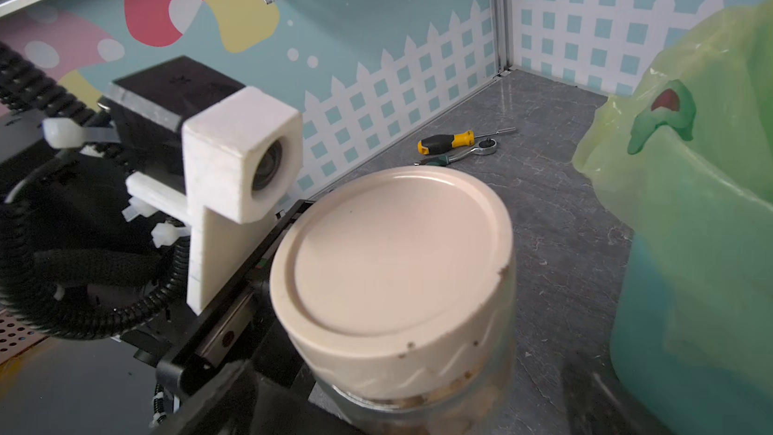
If the camera rolled a full turn around its lens axis, which side of the image would the green bag at (761,129) be on, right or left?

right

If the green bag at (761,129) were knocked straight sideways toward the farther of the photo's left and right edges, which edge would it head for, right or left?

left

